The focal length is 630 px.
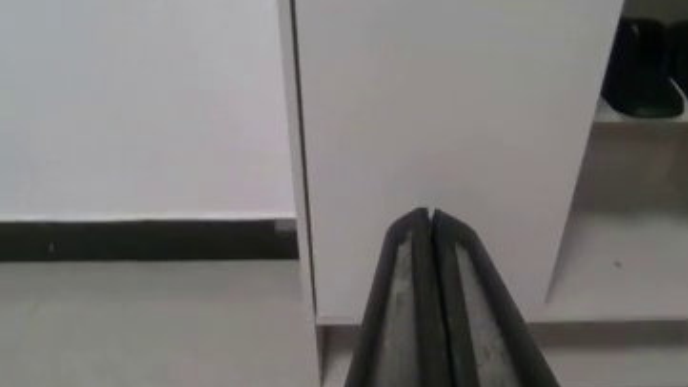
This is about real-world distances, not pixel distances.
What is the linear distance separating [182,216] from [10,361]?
277mm

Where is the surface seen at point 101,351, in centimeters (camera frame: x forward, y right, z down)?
(78.3, -30.2, 19.9)

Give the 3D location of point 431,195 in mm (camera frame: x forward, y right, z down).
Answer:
(535, 75, 2)

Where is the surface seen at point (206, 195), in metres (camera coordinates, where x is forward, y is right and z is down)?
(0.856, -0.182, 0.005)

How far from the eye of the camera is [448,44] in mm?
460

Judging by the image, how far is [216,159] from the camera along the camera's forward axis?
82.6cm

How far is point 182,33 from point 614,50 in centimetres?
46.4

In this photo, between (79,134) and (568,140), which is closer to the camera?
(568,140)

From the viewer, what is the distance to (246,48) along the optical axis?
2.441 ft

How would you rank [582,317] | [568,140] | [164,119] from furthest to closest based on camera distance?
[164,119] → [582,317] → [568,140]

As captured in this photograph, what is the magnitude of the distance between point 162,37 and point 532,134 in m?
0.442

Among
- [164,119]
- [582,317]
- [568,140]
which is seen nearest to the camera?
[568,140]

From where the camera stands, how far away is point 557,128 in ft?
1.651

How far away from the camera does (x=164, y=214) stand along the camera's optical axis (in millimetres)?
873

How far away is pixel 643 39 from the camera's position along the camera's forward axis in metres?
0.647

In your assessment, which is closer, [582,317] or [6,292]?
[582,317]

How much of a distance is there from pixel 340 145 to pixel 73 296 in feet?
1.753

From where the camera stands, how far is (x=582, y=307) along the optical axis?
25.66 inches

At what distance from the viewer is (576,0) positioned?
445 millimetres

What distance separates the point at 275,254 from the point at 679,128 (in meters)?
0.568

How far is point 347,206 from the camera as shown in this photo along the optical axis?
537mm

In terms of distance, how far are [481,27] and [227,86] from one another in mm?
394
